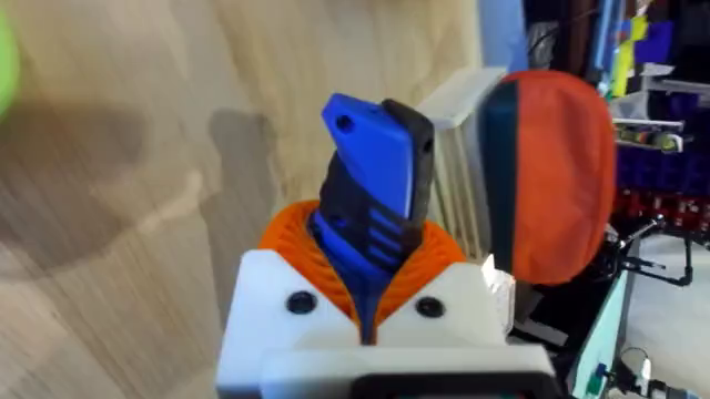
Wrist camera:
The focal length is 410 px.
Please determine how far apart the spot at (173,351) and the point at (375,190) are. 16.6 centimeters.
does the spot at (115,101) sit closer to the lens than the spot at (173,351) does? Yes.
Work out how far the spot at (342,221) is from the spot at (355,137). 3.5 centimeters.
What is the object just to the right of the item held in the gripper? It is a rounded object, mostly orange-red with a dark band along its left side.
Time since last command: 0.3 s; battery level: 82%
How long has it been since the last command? 0.3 s
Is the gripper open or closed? The gripper is closed around an object.
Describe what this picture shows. A white gripper with orange fingers holds a blue and black object above a light wooden surface, with a cluttered workspace on the right.
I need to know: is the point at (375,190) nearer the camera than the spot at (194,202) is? Yes.
